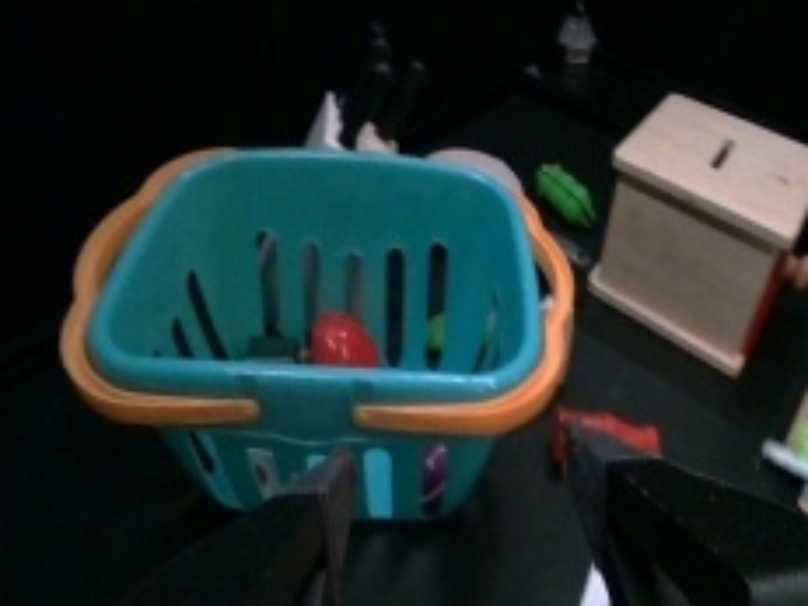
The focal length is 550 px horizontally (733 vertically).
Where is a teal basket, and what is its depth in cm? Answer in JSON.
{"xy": [222, 264], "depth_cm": 39.1}
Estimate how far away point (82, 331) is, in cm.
27.8
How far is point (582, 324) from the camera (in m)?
0.499
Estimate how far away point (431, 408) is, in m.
0.268
